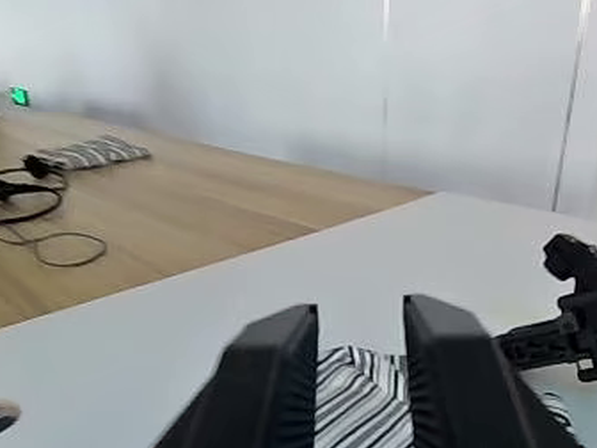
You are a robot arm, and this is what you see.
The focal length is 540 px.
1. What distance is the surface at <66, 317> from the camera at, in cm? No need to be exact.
49 cm.
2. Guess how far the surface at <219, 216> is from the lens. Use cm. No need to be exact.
89 cm.
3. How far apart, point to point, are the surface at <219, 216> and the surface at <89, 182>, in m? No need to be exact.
0.36 m.
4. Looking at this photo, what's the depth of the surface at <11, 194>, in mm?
947 mm.
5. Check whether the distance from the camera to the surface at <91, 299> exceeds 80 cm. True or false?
False.
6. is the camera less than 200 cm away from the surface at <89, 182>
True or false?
True.
